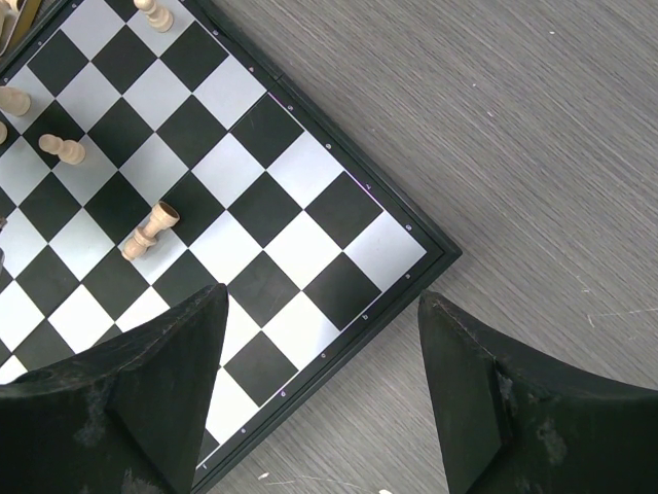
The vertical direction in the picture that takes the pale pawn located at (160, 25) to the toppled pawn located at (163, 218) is down.
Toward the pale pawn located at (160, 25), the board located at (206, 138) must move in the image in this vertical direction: up.
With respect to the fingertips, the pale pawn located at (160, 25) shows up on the left side of the frame.
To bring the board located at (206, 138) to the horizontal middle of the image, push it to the right.
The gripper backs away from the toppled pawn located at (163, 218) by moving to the right.
